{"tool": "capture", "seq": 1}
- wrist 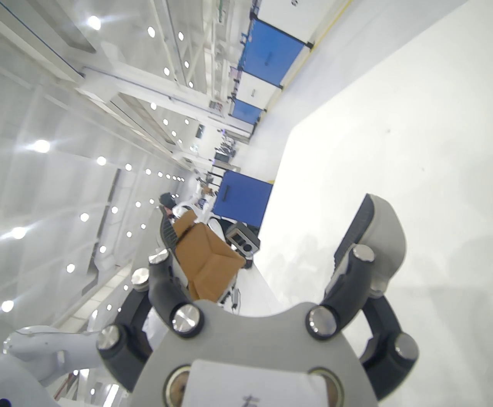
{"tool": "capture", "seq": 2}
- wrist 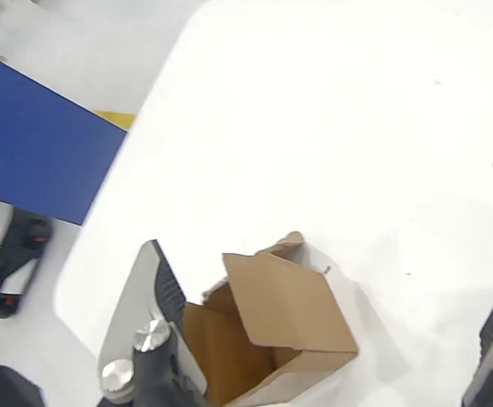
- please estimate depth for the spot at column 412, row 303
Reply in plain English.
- The depth is 0.24 m.
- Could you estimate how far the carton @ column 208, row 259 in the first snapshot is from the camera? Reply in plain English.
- Around 0.23 m.
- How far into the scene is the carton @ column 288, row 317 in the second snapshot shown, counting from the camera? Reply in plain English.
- I'd estimate 0.23 m.
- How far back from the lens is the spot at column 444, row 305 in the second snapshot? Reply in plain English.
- Roughly 0.23 m.
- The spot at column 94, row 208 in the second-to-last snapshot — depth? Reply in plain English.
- Estimated at 4.75 m.
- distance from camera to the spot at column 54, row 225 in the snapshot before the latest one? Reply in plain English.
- 3.71 m, roughly.
